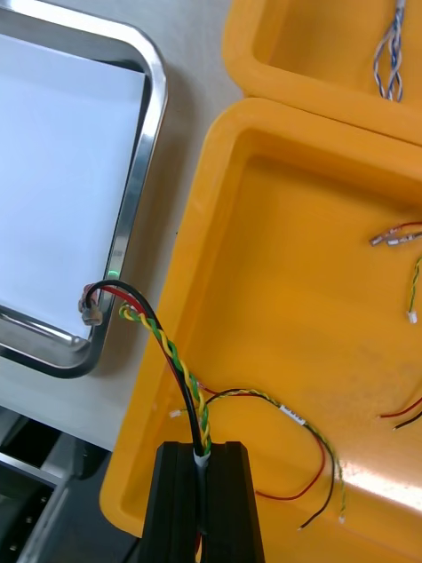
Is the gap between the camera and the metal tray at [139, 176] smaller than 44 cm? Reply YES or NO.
YES
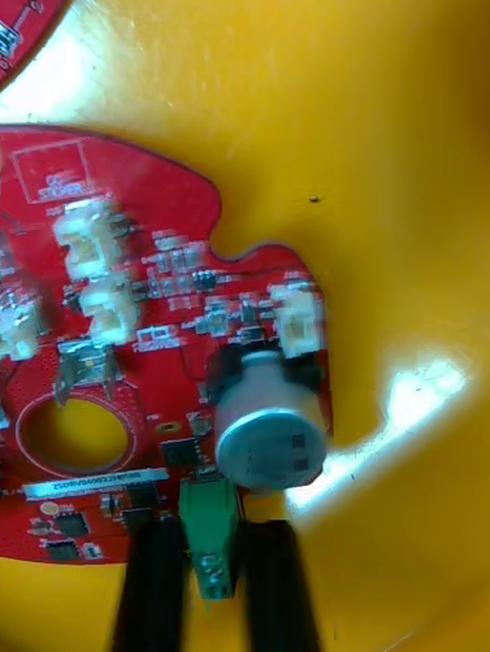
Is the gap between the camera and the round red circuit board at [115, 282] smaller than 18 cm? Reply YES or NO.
YES
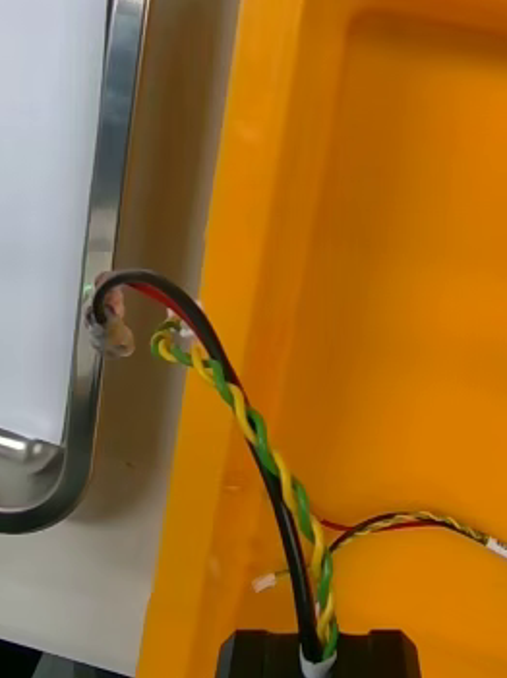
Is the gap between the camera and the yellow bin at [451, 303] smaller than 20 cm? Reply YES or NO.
NO
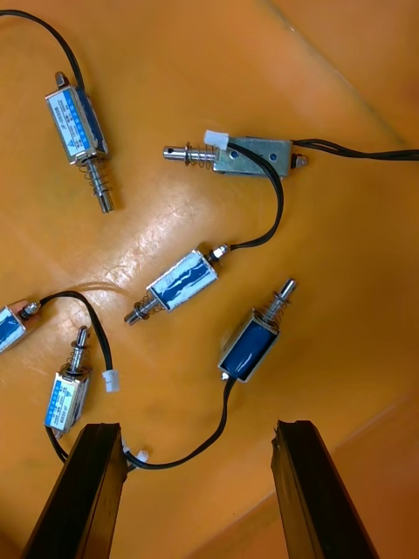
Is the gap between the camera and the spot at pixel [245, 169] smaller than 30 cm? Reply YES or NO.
YES
